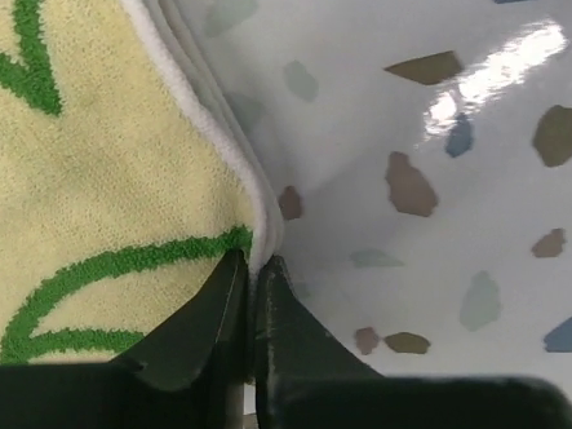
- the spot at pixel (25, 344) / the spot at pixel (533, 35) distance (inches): 6.9
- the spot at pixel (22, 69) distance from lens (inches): 4.9
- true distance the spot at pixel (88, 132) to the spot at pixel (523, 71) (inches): 4.4
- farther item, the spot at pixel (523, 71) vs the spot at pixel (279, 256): spot at pixel (279, 256)
